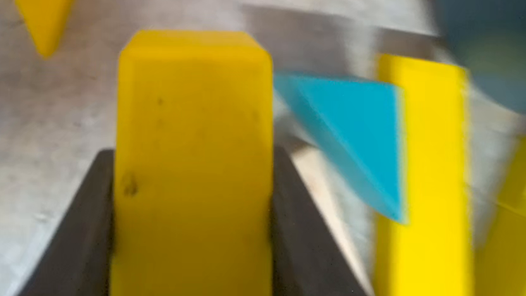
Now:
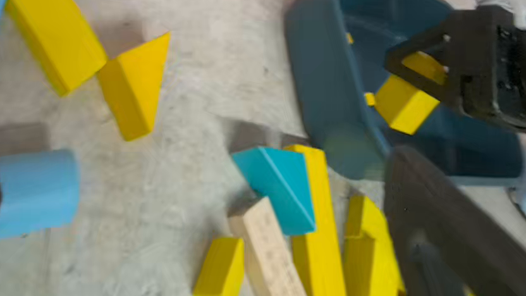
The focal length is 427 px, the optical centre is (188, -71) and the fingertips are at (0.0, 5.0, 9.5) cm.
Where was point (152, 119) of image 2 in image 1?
[71, 21]
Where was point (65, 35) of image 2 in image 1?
out of view
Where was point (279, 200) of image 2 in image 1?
[335, 159]
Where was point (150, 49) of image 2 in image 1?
out of view
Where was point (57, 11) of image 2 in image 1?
out of view
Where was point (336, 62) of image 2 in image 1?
out of view
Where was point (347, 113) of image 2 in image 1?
[512, 6]
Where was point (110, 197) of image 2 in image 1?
[21, 135]
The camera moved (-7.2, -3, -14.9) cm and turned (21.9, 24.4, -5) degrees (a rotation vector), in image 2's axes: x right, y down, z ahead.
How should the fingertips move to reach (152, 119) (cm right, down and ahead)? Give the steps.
Match in image 1: (71, 21)
Lens distortion: small
Corrected for the turn = (71, 21) rotated by (-21.9, -24.4, 5) degrees = (-249, 255)
Parallax in x = -249 - 152 = -401 px
Pixels from centre = -249 - 188 = -437 px
Depth = (focal length * move right - pixels from centre * move ahead) / parallax = (427 * (-7.2) - (-437) * (-14.9)) / (-401) = (-3074.4 - 6511.3) / (-401) = -9585.7 / (-401) = 23.9 cm
Right of the camera ~ -2.0 cm
Down from the camera ~ 10.0 cm
Offset = (right, down, depth) - fingertips = (-2.0, 10.0, 23.9) - (0.0, 5.0, 9.5) = (-2.0, 5.0, 14.4) cm
Between the fingers? no
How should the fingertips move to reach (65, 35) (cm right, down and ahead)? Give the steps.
Match in image 1: out of view, so can't triangulate
Depth ~ 23.7 cm
Right of the camera ~ -6.8 cm
Down from the camera ~ 5.5 cm
Offset = (right, down, depth) - fingertips = (-6.8, 5.5, 23.7) - (0.0, 5.0, 9.5) = (-6.8, 0.5, 14.2) cm
Between the fingers? no
